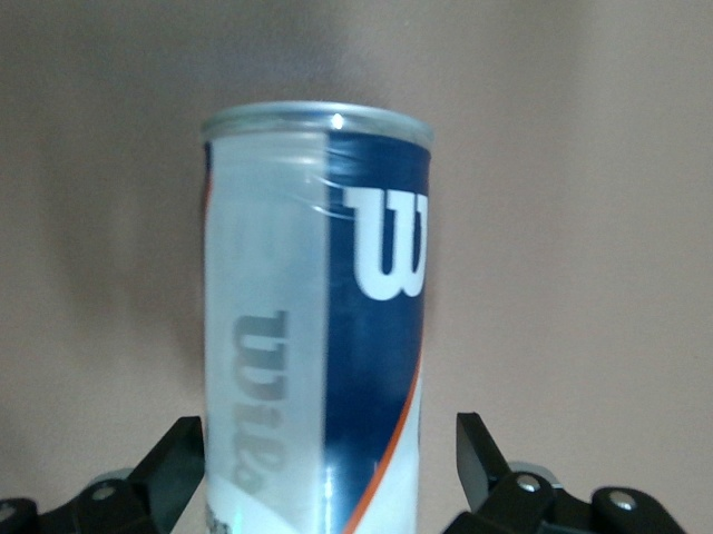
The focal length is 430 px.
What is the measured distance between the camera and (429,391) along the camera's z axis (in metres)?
0.20

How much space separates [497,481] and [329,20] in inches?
7.14

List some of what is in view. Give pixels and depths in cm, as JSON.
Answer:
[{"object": "can", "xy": [318, 323], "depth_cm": 10.9}]

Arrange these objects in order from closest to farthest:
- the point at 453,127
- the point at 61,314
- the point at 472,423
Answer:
the point at 472,423, the point at 61,314, the point at 453,127

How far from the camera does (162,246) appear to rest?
0.17 m

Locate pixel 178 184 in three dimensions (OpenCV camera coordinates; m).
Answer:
(-0.073, -0.034, 0.173)

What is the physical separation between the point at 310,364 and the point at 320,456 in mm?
24

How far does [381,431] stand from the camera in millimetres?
115

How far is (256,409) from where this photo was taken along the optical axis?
11.2cm

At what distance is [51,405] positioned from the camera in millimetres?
168

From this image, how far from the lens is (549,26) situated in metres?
0.20

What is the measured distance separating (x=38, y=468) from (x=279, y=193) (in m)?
0.16

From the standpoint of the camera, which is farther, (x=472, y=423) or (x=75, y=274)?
(x=75, y=274)

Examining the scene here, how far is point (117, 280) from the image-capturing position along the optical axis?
0.560 feet

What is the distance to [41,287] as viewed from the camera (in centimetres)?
16.5

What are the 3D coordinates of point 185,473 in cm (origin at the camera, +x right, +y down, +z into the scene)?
(-5.5, 6.4, 13.4)

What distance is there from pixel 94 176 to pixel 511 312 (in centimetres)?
18.9

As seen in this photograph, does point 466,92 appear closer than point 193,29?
No
